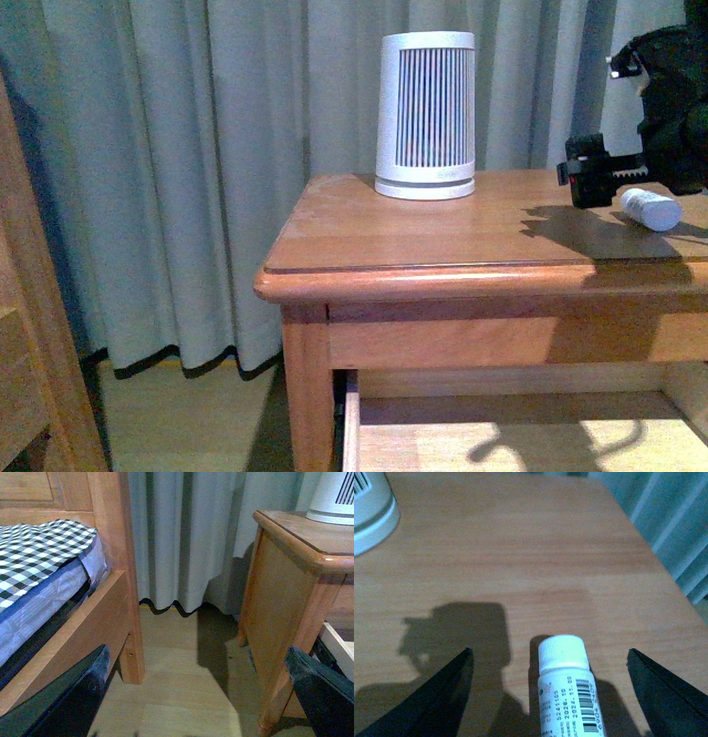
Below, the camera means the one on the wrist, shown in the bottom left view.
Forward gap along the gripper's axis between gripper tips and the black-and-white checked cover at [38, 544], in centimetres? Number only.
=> 25.7
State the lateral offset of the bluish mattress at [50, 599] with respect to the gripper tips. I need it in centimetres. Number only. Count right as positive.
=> -17.6
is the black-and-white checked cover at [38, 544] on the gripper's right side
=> Nope.
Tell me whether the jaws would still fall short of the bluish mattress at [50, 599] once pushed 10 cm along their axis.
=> Yep.
